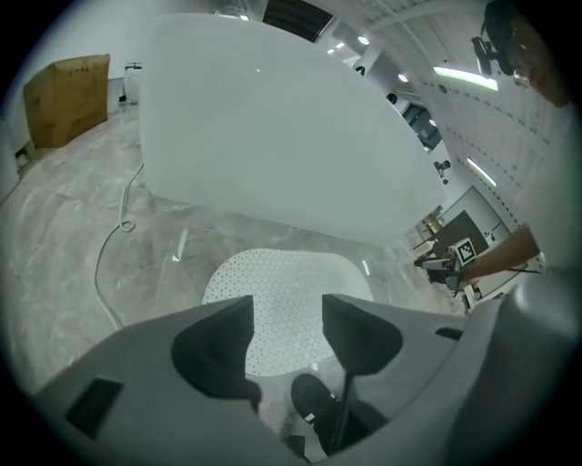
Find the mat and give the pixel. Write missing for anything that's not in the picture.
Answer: (286, 273)
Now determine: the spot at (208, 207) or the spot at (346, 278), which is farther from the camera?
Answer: spot at (346, 278)
